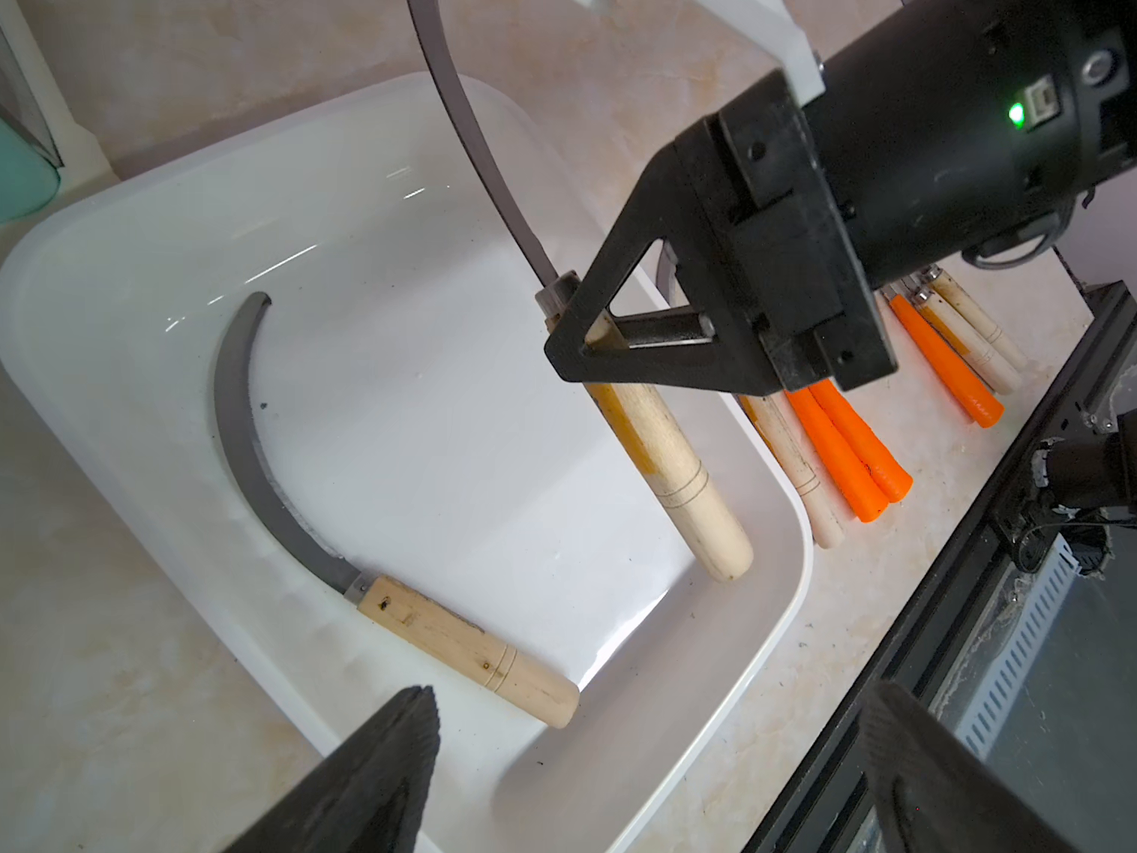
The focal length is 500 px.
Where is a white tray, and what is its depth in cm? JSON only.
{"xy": [451, 464], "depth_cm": 30.1}
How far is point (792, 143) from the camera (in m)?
0.099
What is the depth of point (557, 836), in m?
0.247
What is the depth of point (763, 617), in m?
0.295
